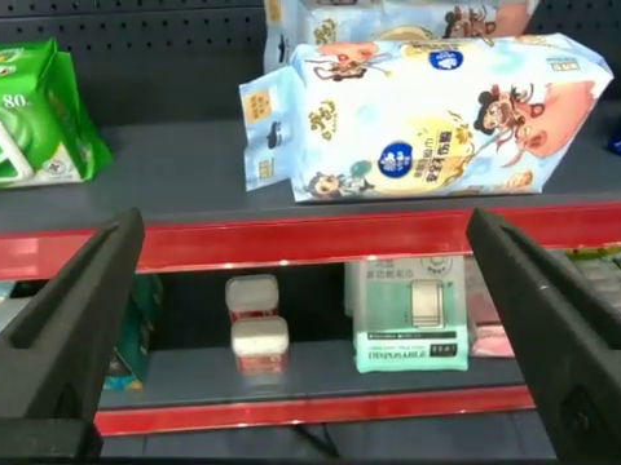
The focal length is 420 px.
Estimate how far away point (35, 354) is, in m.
0.08
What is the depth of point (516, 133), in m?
0.30
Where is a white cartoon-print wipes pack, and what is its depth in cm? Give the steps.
Position in the image: (413, 118)
Edges: (246, 125), (588, 111)
Apparent size = √((588 − 246)² + (125 − 111)²) = 342 px
Physical size ≈ 23.6 cm
Distance = focal length × physical size ÷ apparent size = 420 × 23.6 ÷ 342 = 29.0 cm
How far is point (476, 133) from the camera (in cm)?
29.6
